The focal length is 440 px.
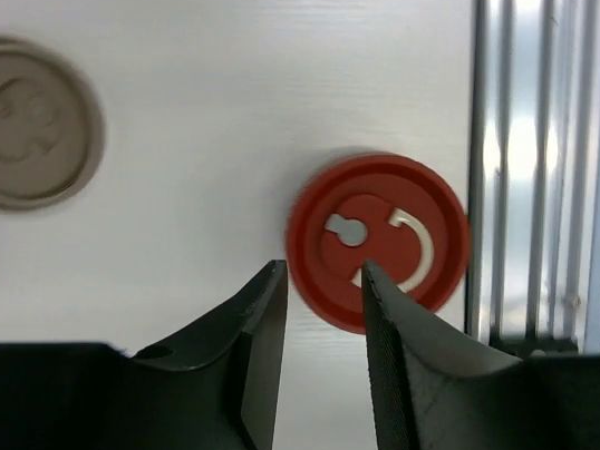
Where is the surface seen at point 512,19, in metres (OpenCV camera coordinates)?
(0.151, -0.146, 0.298)

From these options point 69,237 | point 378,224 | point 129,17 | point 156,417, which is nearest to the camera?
point 156,417

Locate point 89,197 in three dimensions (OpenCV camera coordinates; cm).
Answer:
(-15.2, -2.0, 32.1)

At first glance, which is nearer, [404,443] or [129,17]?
[404,443]

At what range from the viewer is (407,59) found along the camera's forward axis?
304 mm

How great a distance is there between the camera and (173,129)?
0.31 metres

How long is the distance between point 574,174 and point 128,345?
14.46 inches

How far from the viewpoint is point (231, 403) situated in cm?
6.3

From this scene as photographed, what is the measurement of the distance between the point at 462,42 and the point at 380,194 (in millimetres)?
134

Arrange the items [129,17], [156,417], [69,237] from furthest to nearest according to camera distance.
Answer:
[69,237] → [129,17] → [156,417]

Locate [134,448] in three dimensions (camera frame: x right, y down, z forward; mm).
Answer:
(-15, 21, 41)

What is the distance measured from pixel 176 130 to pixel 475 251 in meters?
0.24

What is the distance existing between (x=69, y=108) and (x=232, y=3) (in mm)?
133

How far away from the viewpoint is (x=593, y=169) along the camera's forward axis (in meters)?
0.32

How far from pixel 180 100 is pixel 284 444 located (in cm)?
28.5

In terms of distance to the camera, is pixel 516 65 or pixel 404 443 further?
pixel 516 65

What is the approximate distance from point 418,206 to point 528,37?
15.6 cm

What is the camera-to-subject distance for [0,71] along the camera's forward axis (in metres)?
0.30

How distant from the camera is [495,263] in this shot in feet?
1.10

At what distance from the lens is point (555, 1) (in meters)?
0.29

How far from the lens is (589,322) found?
13.52 inches

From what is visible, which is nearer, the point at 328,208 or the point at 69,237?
the point at 328,208

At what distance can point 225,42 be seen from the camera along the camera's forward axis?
300 mm
